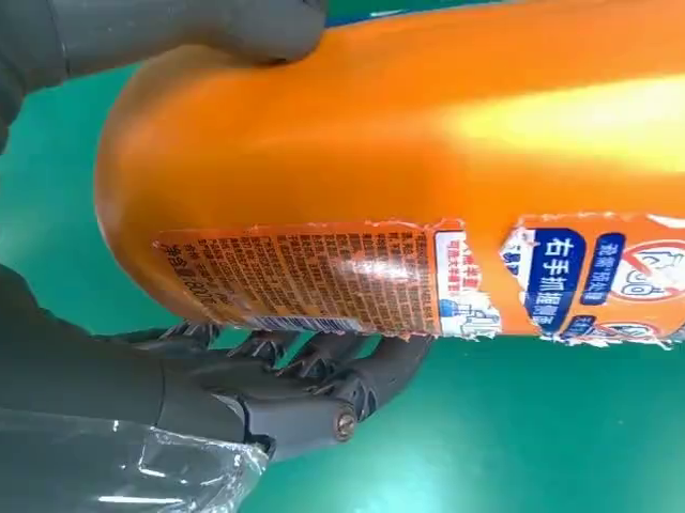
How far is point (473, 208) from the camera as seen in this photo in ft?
0.285

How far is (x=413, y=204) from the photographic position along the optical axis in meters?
0.088

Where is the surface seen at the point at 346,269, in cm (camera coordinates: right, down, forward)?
(0.1, 0.3, 10.1)

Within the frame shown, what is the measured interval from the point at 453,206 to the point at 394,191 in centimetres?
1.1

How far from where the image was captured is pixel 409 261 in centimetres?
9.6

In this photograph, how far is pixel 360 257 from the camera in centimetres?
9.8

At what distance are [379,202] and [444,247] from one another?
0.053 ft

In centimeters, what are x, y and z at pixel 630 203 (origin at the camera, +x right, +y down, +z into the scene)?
(4.9, -0.9, 8.2)

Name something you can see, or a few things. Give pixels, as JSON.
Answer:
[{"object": "bottle", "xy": [457, 140]}]

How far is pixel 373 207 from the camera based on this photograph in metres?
0.090

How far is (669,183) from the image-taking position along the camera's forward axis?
3.11 inches

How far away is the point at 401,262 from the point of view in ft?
0.318

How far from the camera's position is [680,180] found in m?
0.078
